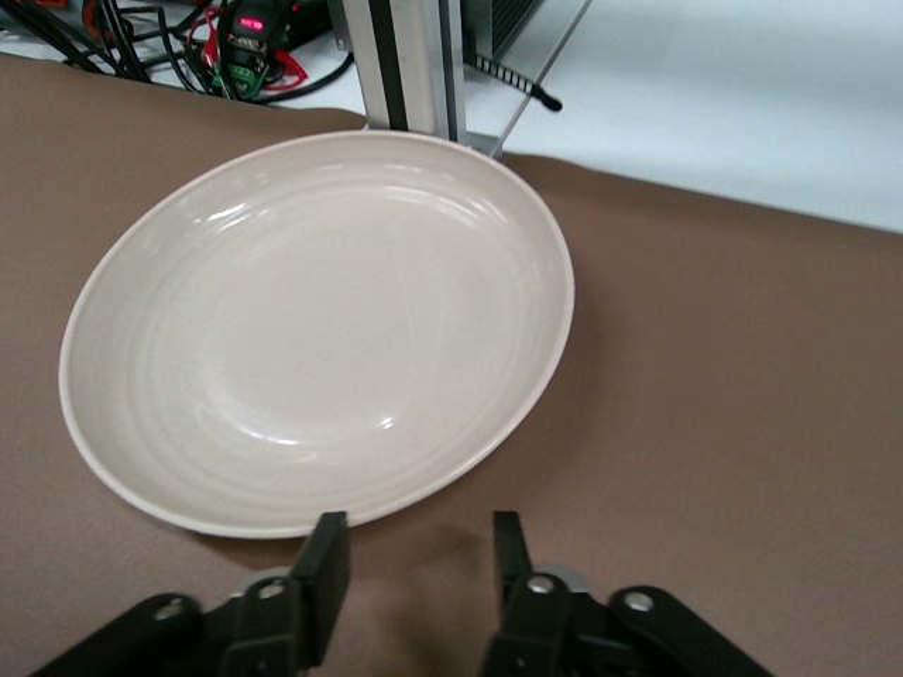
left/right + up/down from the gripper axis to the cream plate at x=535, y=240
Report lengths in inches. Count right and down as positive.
(1.7, -3.7)

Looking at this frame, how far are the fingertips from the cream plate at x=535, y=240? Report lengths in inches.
4.9

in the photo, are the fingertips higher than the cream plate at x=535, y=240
no

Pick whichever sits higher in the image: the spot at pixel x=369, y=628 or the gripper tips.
the gripper tips

